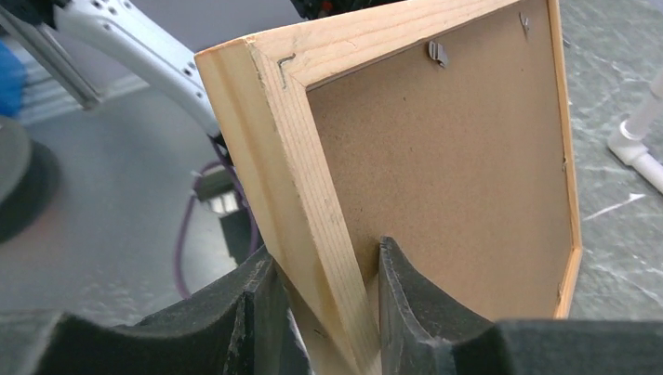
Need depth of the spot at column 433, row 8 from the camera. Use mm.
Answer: Its depth is about 168 millimeters.
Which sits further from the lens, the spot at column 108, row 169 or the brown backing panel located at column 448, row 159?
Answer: The more distant is the spot at column 108, row 169.
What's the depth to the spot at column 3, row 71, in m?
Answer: Approximately 0.718 meters.
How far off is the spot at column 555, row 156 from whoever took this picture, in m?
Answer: The camera is 0.339 meters from the spot at column 555, row 156.
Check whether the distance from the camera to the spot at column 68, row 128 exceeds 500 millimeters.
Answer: Yes.
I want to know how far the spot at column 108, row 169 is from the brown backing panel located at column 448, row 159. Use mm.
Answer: Roughly 618 millimeters.
